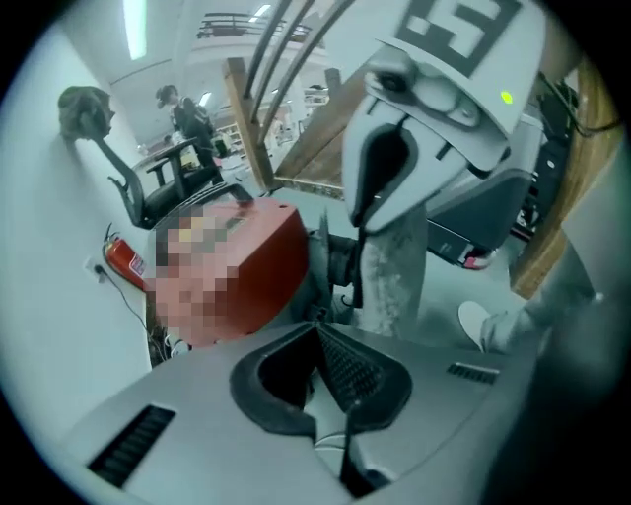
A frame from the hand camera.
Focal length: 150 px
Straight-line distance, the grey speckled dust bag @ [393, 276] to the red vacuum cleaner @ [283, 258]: 4.6 inches.
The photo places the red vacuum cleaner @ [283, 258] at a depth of 5.8 inches.
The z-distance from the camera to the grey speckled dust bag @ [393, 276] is 5.7 inches.
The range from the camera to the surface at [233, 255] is 4.8 inches.
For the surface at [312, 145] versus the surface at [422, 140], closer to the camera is the surface at [422, 140].
